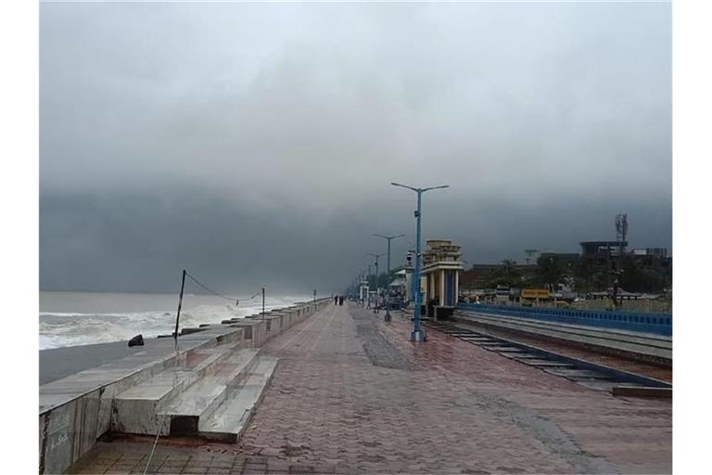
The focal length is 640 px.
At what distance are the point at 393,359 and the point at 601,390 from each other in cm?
568

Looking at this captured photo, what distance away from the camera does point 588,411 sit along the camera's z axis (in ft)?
29.7

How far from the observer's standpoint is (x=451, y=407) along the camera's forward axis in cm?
902

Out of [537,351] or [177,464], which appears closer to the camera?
[177,464]

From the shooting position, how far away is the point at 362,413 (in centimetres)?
834

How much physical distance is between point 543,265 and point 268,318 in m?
62.2

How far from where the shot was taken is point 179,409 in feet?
20.7

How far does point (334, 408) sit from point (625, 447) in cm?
361

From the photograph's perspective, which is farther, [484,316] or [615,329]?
[484,316]

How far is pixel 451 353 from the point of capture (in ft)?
58.5

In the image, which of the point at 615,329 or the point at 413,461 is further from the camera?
the point at 615,329

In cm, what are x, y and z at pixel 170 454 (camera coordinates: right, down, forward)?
(-161, 188, 556)

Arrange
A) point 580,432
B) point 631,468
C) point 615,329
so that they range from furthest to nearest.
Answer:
point 615,329
point 580,432
point 631,468

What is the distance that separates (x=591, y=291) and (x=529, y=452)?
50851 millimetres

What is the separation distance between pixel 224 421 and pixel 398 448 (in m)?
1.83

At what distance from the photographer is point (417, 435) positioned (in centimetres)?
717

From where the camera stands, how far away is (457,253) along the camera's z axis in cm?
4344

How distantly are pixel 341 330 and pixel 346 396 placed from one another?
18.5 metres

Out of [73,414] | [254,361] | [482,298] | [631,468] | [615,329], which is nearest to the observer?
[73,414]

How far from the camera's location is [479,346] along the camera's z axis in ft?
67.8

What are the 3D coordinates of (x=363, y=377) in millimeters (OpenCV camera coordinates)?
(149, 2630, 12070)

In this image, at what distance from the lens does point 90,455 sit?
5250mm

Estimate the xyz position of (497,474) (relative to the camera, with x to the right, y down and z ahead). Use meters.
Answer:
(1.26, 2.10, 5.69)
